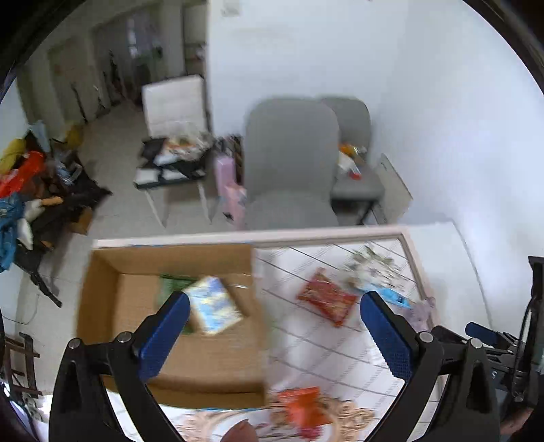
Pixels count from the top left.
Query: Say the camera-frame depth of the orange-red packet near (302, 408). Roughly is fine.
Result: about 27 cm
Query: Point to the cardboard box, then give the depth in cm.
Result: (102, 281), 30 cm
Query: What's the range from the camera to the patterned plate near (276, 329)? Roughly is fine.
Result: not in frame
